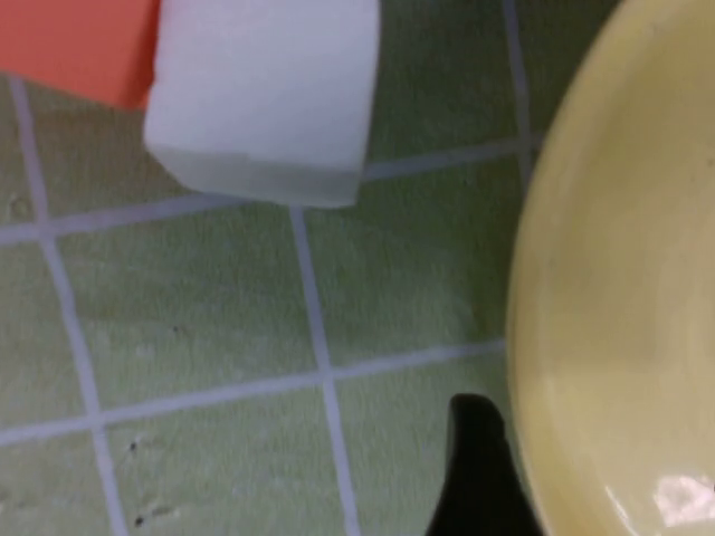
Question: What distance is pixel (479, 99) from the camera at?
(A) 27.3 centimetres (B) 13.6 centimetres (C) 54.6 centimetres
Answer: B

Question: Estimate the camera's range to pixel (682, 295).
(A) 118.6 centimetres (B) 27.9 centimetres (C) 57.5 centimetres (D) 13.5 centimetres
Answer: D

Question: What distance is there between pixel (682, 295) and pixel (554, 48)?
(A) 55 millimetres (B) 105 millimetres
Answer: A

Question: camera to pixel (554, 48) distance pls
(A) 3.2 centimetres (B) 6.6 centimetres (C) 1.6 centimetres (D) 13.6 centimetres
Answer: D

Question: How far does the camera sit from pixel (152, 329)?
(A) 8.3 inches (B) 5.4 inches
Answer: B

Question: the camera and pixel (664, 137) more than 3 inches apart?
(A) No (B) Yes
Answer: B

